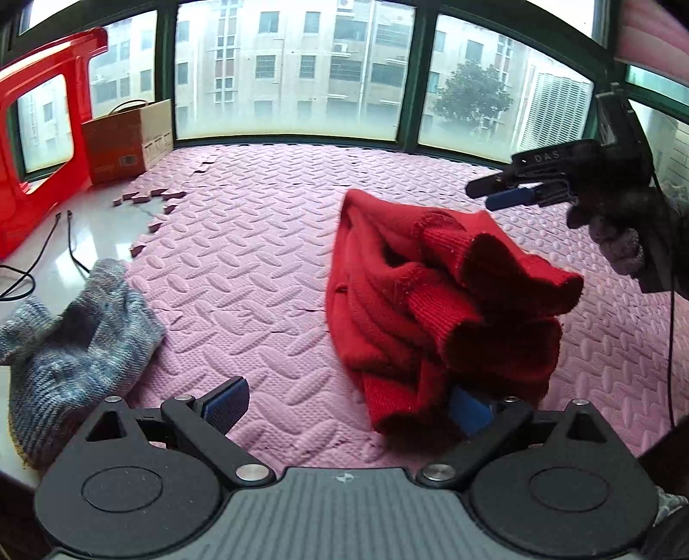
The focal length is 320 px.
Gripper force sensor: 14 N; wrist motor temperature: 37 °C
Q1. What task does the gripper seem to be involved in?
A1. handling or folding clothes

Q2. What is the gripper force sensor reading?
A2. 14 N

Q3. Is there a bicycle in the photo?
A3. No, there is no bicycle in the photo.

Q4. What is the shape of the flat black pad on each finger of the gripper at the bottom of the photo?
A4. round

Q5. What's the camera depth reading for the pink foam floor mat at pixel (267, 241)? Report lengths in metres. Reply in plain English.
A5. Measured from the camera, the pink foam floor mat at pixel (267, 241) is 0.311 meters away.

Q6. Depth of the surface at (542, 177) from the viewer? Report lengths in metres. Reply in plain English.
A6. By my estimate, the surface at (542, 177) is 0.225 meters from the camera.

